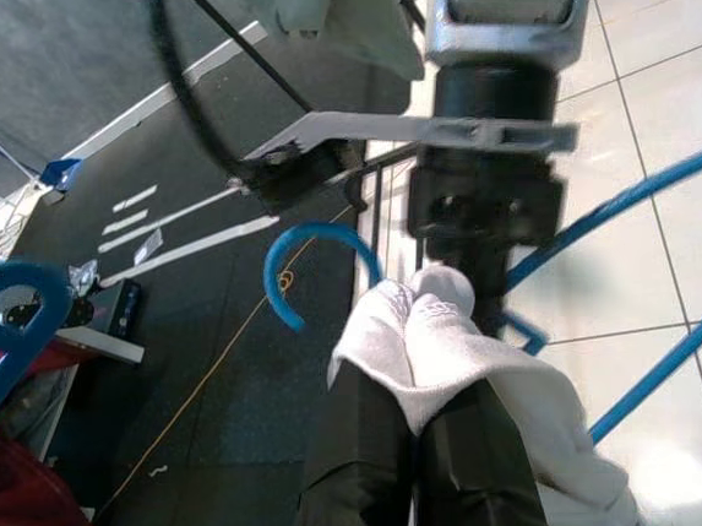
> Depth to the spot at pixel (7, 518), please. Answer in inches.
Depth: 41.9 in.
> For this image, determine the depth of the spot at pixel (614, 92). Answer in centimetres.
The depth is 98.7 cm.
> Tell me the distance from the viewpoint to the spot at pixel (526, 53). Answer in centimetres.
Around 17.4 cm.
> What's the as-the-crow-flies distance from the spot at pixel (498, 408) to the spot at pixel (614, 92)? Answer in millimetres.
The distance is about 1113 mm.
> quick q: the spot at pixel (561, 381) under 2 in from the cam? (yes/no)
No
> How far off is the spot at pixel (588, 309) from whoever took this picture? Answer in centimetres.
That's 82.5 cm.
